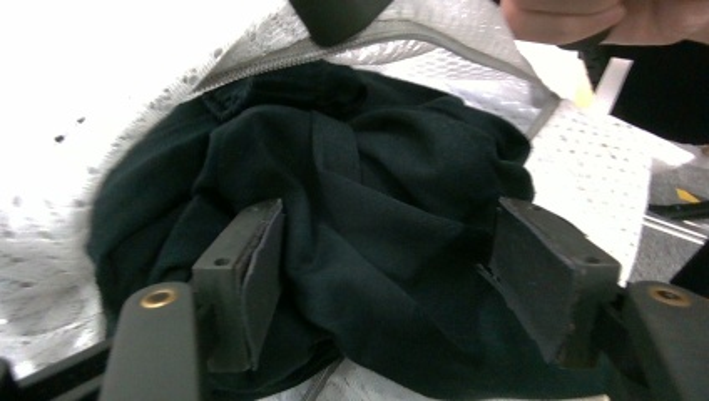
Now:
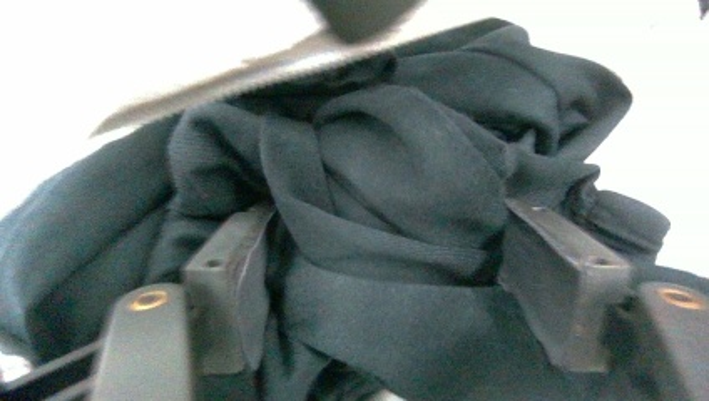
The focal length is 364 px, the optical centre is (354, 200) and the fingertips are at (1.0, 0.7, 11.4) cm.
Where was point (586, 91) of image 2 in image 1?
[498, 137]
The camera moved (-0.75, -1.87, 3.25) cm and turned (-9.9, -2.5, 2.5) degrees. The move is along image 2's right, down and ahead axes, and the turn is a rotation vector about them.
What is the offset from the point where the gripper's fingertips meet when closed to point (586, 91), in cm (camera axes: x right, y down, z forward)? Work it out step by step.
In image 1: (498, 137)
Lens distortion: small
Corrected for the turn = (498, 137) rotated by (9.9, 2.5, -2.5) degrees = (520, 60)
Parallax in x = 520 - 586 = -66 px
Pixels from centre = 520 - 354 = 166 px
Depth = (focal length * move right - pixels from centre * move ahead) / parallax = (364 * (-0.75) - 166 * 3.25) / (-66) = (-273 - 539.5) / (-66) = -812.5 / (-66) = 12.3 cm
Right of the camera = (x - centre x) * depth / focal length = (586 - 354) * 12.3 / 364 = 7.8 cm
Down from the camera = (y - centre y) * depth / focal length = (91 - 200) * 12.3 / 364 = -3.7 cm
From the fingertips = (right, down, depth) - fingertips = (7.8, -3.7, 12.3) - (1.0, 0.7, 11.4) = (6.8, -4.4, 0.9) cm
Is that point where the fingertips would close? no
